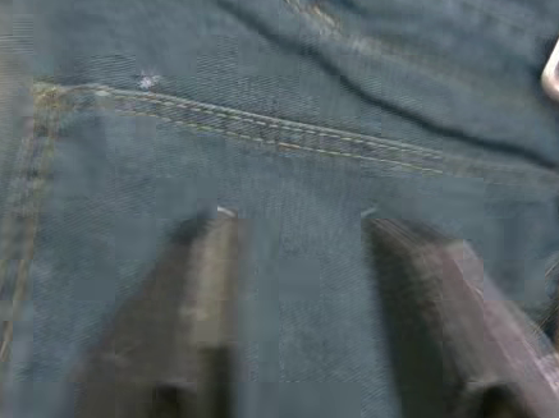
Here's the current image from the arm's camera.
Prompt: What's the z-distance of the spot at (70, 24) from the camera?
Options: 9.6 cm | 17.3 cm
Response: 17.3 cm

Prompt: If I'm looking through this camera, how far away is the spot at (315, 387)?
Options: 15.8 cm | 7.8 cm
Response: 15.8 cm

Prompt: What is the depth value of the spot at (35, 138)?
Options: 5.2 cm | 28.1 cm | 16.0 cm | 9.1 cm
Response: 16.0 cm

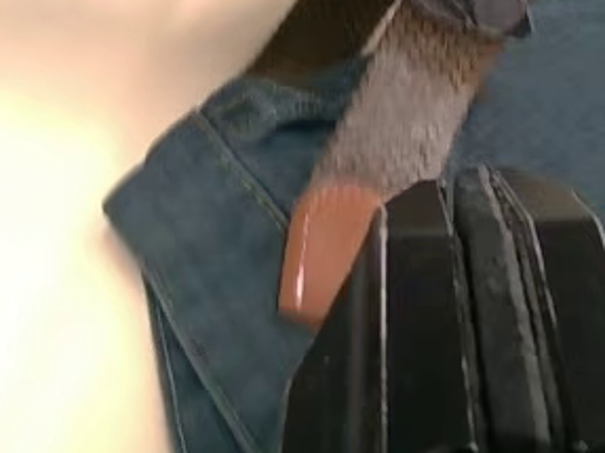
Prompt: What's the z-distance of the spot at (557, 386) from the camera?
Options: 1.3 cm | 3.6 cm | 6.1 cm | 2.2 cm
Response: 6.1 cm

Prompt: If I'm looking through this camera, how far away is the spot at (85, 355)?
Options: 25.2 cm | 44.9 cm | 14.2 cm
Response: 25.2 cm

Prompt: What is the depth value of the spot at (5, 296)?
Options: 59.4 cm | 27.1 cm
Response: 27.1 cm

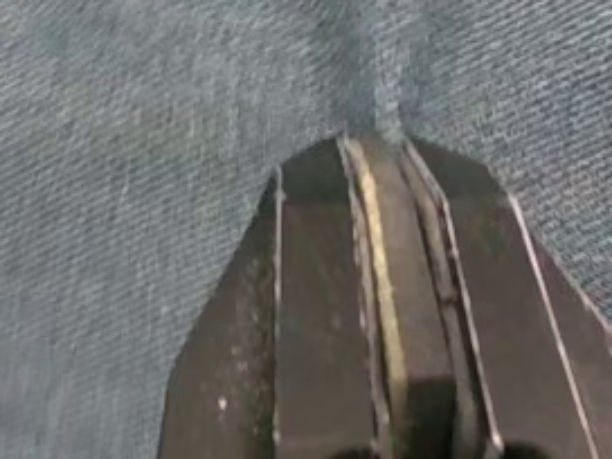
Prompt: What's the z-distance of the spot at (570, 334) from the camera?
Options: 9.3 cm | 6.4 cm
Response: 6.4 cm

Prompt: If I'm looking through this camera, how far away is the spot at (156, 232)?
Options: 20.0 cm | 10.6 cm
Response: 10.6 cm

Prompt: What is the depth value of the spot at (374, 322)?
Options: 14.1 cm | 6.5 cm
Response: 6.5 cm

